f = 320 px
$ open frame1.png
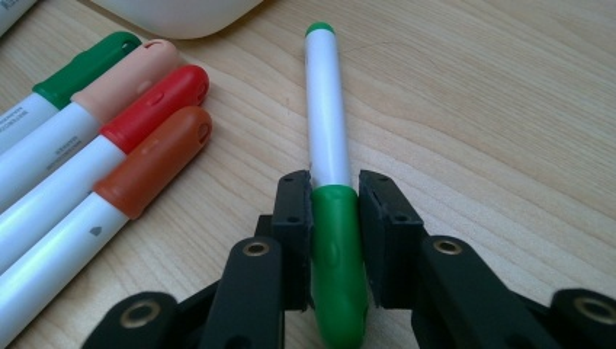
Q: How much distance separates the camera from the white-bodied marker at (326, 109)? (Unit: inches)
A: Around 4.1 in.
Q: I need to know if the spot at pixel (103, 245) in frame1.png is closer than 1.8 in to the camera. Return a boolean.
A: False
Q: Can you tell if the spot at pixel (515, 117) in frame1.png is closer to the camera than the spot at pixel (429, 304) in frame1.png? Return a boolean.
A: False
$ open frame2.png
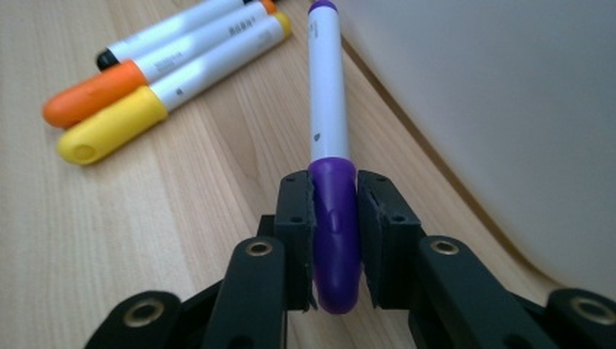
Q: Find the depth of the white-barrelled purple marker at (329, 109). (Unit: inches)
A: Around 5.0 in.
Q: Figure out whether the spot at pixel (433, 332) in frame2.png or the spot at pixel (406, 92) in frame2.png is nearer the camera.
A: The spot at pixel (433, 332) in frame2.png.
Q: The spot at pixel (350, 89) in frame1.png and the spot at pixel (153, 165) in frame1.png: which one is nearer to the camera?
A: The spot at pixel (153, 165) in frame1.png.
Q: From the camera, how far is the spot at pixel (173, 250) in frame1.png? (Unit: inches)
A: Around 4.3 in.
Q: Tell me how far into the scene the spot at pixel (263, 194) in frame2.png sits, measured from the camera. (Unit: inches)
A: Around 5.6 in.
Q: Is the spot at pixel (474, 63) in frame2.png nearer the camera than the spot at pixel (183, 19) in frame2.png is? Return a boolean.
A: True
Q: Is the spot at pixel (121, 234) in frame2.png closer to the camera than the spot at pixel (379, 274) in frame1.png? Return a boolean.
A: False
